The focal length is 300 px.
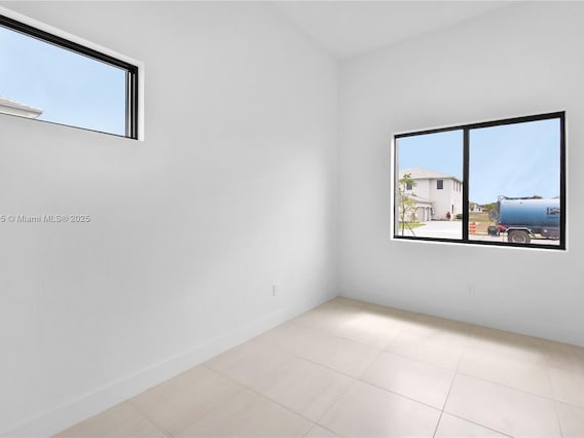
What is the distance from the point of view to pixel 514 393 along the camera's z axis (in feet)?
6.73

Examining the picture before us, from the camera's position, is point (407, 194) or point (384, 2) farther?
point (407, 194)

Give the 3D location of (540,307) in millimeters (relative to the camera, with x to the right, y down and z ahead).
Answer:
(2408, 864, 2952)

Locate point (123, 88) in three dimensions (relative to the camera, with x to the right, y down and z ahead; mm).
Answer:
(-1144, -883, 2008)

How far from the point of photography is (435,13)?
3185 millimetres

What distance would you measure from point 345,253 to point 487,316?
173cm

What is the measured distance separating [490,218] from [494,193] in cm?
27

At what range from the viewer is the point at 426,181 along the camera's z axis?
375 centimetres

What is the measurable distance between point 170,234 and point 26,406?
1.18 metres

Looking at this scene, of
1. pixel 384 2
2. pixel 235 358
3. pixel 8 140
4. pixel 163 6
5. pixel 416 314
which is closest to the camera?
pixel 8 140

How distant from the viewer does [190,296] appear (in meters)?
2.31

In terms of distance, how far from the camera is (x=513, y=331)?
3074 millimetres

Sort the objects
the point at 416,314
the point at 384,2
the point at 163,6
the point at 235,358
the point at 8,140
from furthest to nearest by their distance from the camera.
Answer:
1. the point at 416,314
2. the point at 384,2
3. the point at 235,358
4. the point at 163,6
5. the point at 8,140

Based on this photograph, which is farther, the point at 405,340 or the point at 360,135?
the point at 360,135

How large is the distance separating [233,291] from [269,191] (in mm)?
1051

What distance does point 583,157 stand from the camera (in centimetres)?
275

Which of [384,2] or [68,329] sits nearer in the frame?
[68,329]

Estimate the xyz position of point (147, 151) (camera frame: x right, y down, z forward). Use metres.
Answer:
(-0.99, -0.46, 2.03)

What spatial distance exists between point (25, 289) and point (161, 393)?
1065 millimetres

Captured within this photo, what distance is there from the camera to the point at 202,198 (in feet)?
7.84

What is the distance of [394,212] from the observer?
393cm

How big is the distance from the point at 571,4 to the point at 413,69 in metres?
1.38

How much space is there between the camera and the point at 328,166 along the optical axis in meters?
4.00
